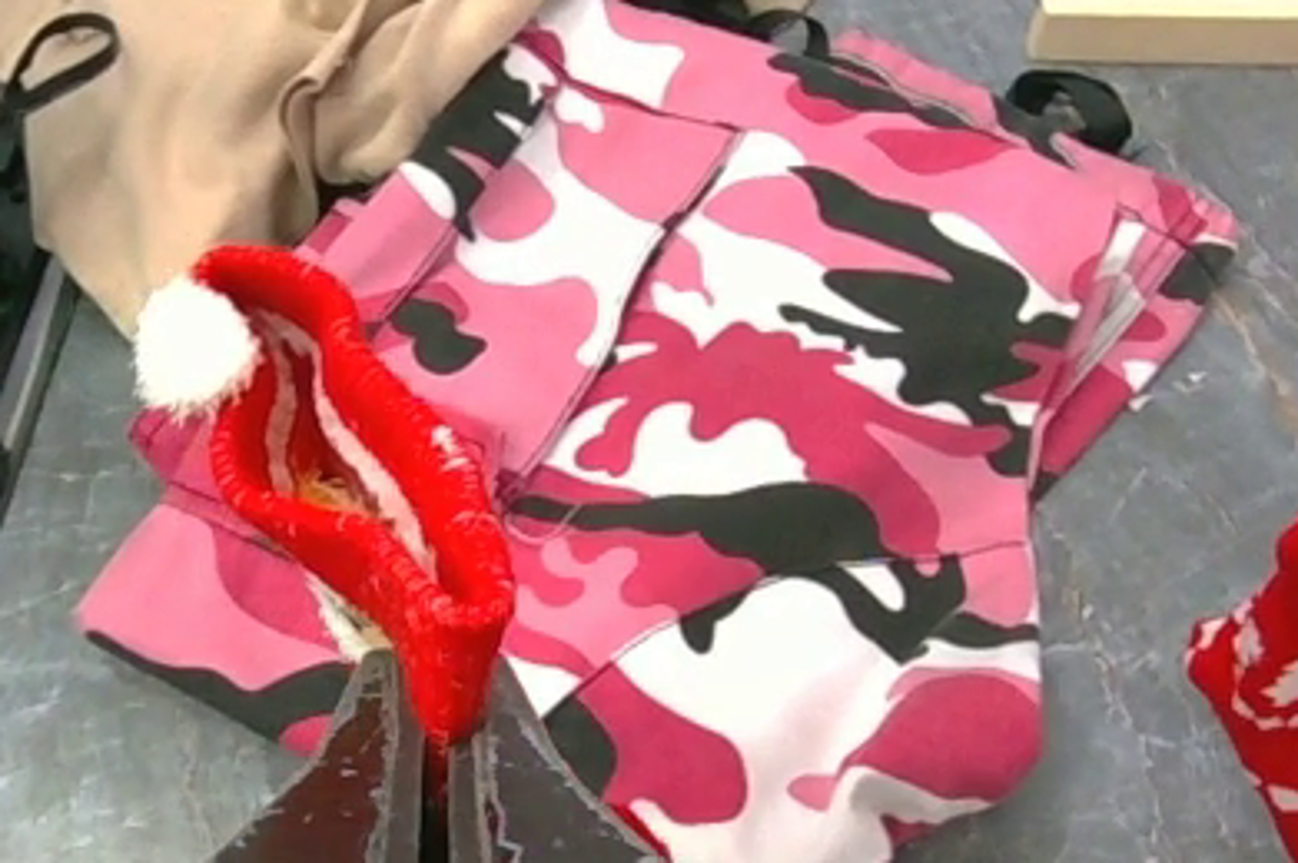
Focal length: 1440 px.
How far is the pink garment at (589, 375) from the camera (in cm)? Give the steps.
Real size ≈ 25.5 cm
Edges: (309, 242), (1035, 587)
Size in pixels = √((1035 - 309)² + (587 - 242)²) = 804 px
Distance = focal length · real size / size in pixels = 1440 · 25.5 / 804 = 45.7 cm
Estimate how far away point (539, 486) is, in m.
0.442
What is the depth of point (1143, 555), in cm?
45.4
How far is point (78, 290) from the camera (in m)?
0.538
